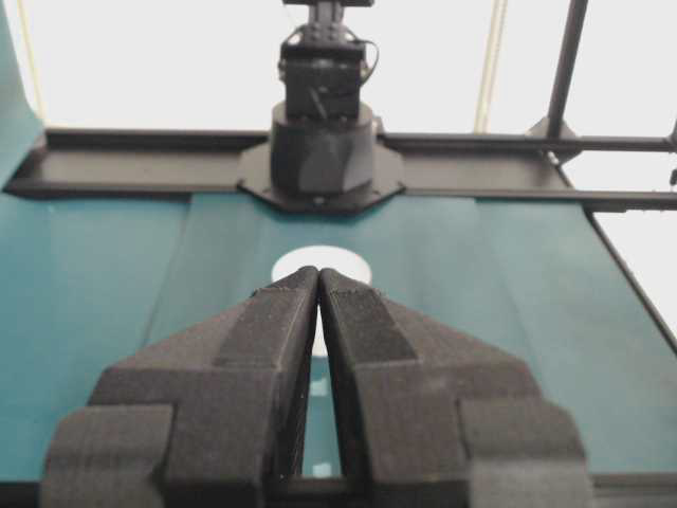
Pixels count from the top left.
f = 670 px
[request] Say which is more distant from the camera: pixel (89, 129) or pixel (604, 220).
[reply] Pixel (89, 129).
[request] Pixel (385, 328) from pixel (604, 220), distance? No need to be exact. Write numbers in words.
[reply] Twenty-eight inches.
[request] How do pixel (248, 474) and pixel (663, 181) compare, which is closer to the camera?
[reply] Pixel (248, 474).
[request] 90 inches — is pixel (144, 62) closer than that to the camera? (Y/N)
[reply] Y.
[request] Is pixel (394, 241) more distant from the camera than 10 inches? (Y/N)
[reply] Y.
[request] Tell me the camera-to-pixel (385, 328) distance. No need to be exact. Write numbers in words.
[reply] Four inches.
